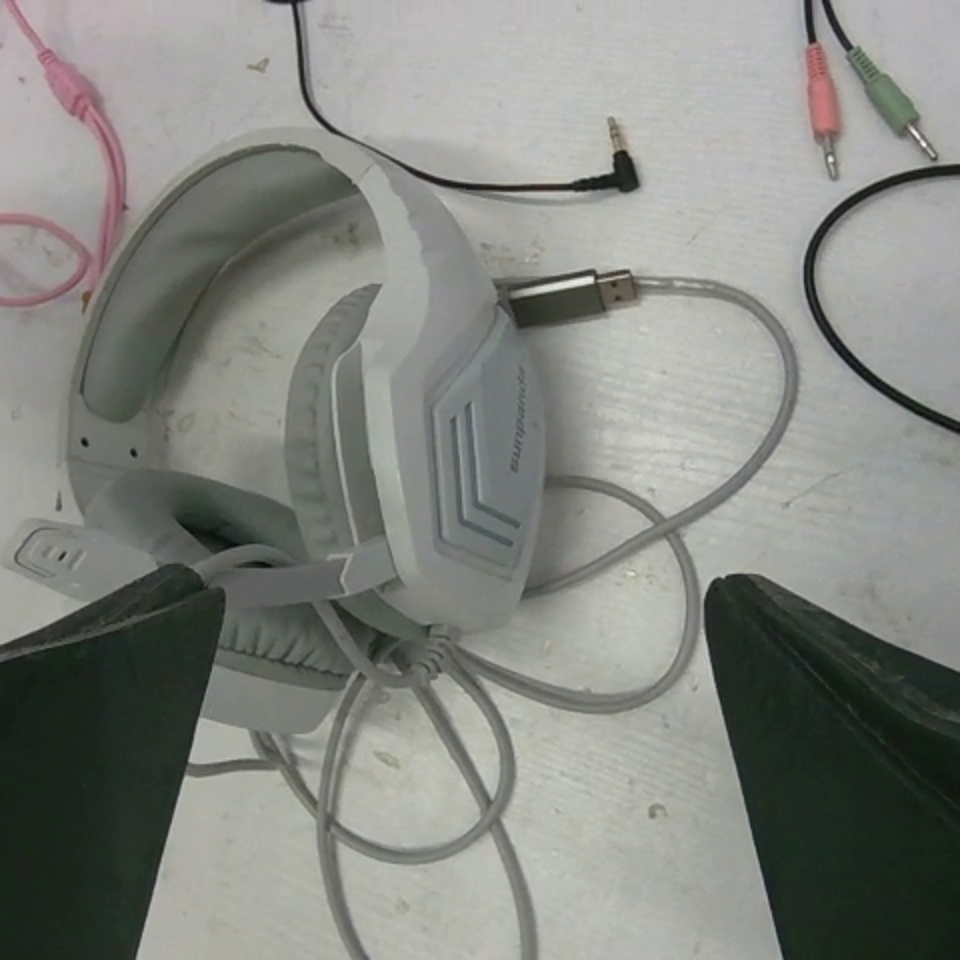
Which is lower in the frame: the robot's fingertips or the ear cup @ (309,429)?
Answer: the robot's fingertips
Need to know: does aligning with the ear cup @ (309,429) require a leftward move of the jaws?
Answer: yes
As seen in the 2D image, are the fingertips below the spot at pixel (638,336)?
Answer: yes
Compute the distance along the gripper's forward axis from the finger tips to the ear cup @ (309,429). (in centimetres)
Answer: 9.1
